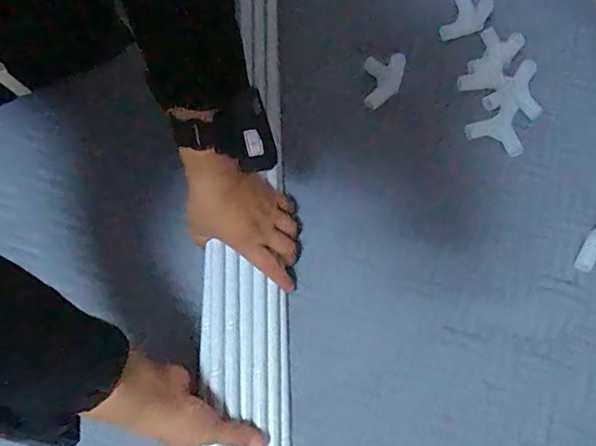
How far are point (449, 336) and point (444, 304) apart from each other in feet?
0.124

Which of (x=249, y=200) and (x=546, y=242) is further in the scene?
(x=546, y=242)

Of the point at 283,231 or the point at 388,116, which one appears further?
the point at 388,116

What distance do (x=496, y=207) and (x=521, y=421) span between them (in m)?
0.245

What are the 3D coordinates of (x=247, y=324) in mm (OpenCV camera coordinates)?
(-53, 108, 528)

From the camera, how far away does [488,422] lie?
507mm

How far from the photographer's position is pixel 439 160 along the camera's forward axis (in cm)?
62.6

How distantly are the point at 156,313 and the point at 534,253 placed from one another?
45.1cm

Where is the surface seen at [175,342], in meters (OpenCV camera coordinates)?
(-0.142, 0.140, 0.589)

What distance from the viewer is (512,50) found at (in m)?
0.619

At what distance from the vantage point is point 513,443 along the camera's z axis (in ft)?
1.628

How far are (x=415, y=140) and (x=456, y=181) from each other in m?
0.075

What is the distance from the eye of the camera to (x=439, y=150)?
2.066 ft

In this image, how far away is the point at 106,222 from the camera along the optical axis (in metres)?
0.624

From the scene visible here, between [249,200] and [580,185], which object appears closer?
[249,200]

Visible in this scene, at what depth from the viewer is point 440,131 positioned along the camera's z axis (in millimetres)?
641

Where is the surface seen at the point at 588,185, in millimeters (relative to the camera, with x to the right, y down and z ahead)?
(360, -46, 606)

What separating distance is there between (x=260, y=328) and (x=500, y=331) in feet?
0.877

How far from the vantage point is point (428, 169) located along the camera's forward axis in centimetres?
62.4

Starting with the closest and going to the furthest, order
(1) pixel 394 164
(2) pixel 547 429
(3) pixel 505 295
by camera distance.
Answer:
(2) pixel 547 429, (3) pixel 505 295, (1) pixel 394 164

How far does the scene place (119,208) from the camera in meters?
0.635

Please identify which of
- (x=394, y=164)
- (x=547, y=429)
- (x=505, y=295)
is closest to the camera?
(x=547, y=429)

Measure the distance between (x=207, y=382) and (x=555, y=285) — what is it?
399 mm
